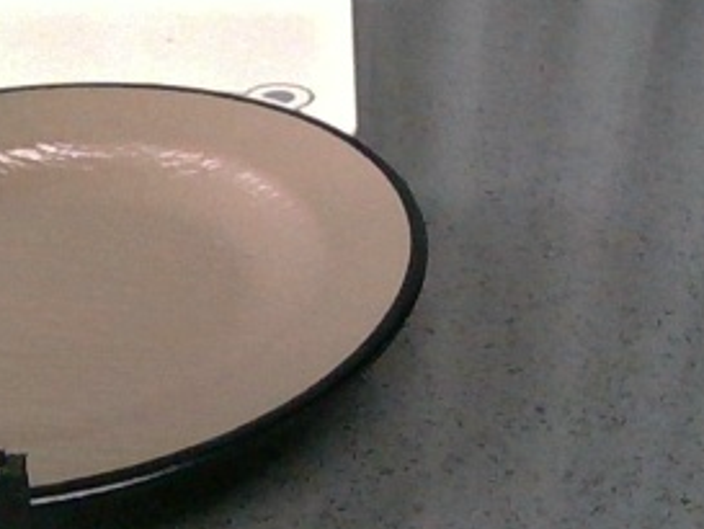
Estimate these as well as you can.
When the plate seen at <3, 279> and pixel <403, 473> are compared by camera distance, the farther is the plate seen at <3, 279>.
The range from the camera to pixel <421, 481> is 28.1cm.
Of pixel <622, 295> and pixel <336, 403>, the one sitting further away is pixel <622, 295>.
